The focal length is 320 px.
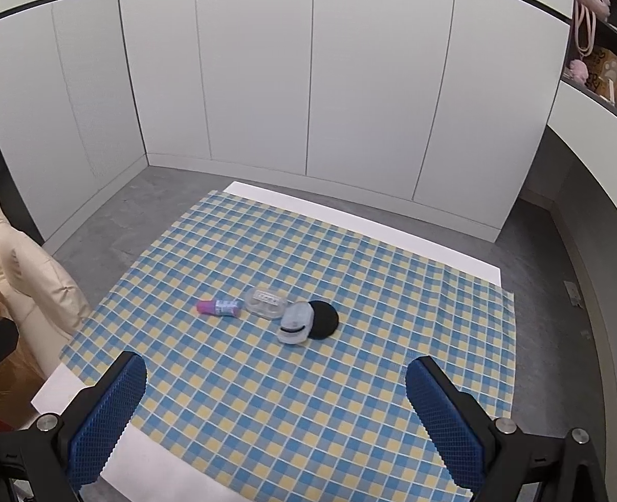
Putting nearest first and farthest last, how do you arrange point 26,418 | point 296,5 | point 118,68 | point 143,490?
point 143,490 → point 26,418 → point 296,5 → point 118,68

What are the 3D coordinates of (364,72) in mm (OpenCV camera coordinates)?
(212, -635, 987)

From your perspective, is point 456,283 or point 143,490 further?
point 456,283

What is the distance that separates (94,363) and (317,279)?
33.4cm

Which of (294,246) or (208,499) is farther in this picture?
(294,246)

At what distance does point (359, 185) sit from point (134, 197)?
1.05 metres

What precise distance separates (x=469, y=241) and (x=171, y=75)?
4.969ft

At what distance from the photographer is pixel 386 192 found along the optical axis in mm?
1302

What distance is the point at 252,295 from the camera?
0.41 metres

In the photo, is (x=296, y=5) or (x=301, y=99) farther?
(x=301, y=99)

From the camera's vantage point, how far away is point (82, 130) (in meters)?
1.04

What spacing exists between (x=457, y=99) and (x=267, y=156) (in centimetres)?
82.8

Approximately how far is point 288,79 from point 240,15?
0.33 m

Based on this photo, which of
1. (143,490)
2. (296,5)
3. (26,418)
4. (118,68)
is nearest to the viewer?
(143,490)

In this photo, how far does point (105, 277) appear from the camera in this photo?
0.99 metres

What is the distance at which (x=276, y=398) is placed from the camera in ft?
1.06

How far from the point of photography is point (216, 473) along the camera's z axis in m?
0.25

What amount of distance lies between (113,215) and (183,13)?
3.140ft

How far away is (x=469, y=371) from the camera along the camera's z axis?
358 mm

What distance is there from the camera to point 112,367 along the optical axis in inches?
3.26

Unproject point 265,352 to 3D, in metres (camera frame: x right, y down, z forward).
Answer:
(-0.050, 0.122, 0.366)

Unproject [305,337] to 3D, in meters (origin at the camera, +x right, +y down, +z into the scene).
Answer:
(-0.003, 0.101, 0.360)

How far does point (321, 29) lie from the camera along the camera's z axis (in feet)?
2.99
